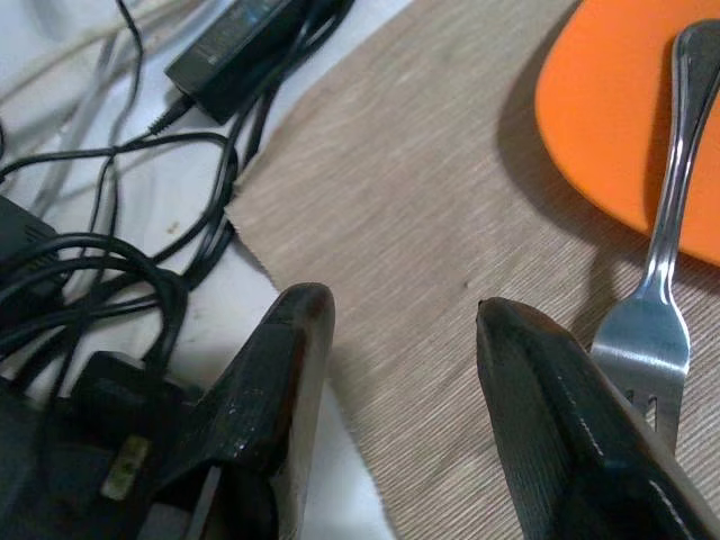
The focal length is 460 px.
Q1. So how far away from us is point <630, 216> in this picture?
A1. Approx. 15.6 cm.

Q2. What depth does the camera see point <412, 294> at?
A2. Approx. 18.9 cm.

Q3. Of point <414, 160> and point <514, 230>, which sits deeper in the scene?
A3. Point <414, 160>.

Q4. Estimate the distance from the camera to point <196, 285>.
A4. Approx. 25.1 cm.

Q5. How far off is point <630, 216> from point <600, 392>?
A5. Approx. 11.4 cm.

Q6. I want to know how far point <600, 392> is from the camera.
A6. Approx. 6.4 cm.

Q7. How far into the scene is point <186, 192>, counting from the camera?
A7. Approx. 28.7 cm.

Q8. Please give distance of point <414, 160> from point <412, 294>.
A8. Approx. 7.1 cm.

